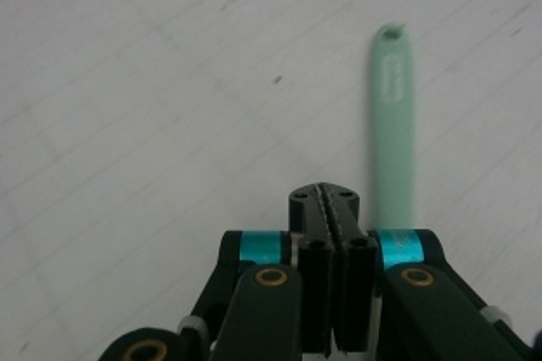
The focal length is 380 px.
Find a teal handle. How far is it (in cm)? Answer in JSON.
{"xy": [393, 84], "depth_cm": 14.5}
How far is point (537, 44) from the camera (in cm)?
14.4
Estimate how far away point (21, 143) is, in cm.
15.9
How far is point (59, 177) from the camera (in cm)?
14.7
